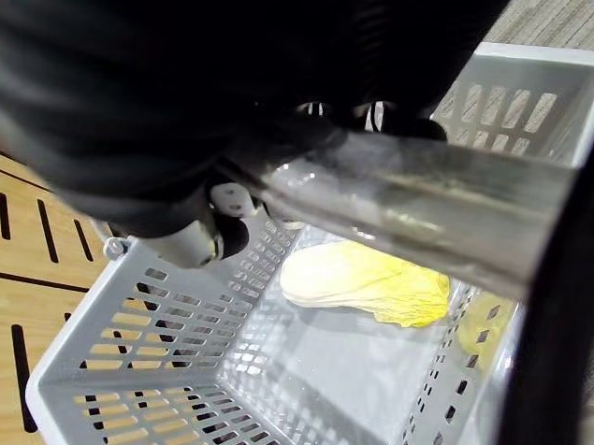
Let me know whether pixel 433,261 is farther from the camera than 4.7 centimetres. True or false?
True
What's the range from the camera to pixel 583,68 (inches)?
Pixel 583,68 sits about 5.7 inches away.
